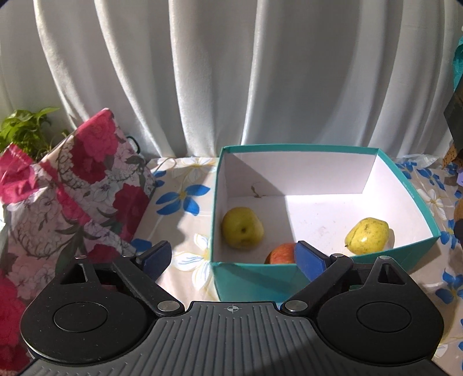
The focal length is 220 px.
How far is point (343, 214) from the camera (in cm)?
35.3
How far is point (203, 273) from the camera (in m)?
0.283
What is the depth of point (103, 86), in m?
0.395
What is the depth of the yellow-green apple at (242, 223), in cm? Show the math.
Real size ≈ 6.0 cm
Opposite edges: (242, 206), (242, 249)
Size in the image = 249 - 206 = 43 px
Distance = focal length * real size / size in the image = 220 * 6.0 / 43 = 30.7 cm
